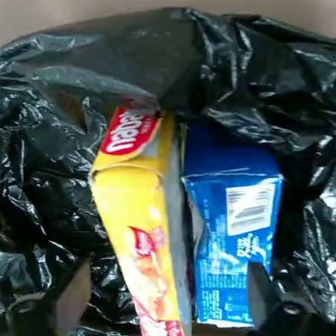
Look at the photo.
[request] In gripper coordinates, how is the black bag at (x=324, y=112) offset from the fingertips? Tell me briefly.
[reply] 80 millimetres right, 80 millimetres up and 11 millimetres forward in the hand's frame.
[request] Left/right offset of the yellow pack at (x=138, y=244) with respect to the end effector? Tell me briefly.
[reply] It's 14 millimetres left.
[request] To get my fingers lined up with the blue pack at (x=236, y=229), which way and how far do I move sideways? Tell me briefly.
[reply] Maybe 38 millimetres right.
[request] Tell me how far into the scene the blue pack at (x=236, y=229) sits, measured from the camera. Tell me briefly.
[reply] I'd say 179 millimetres.
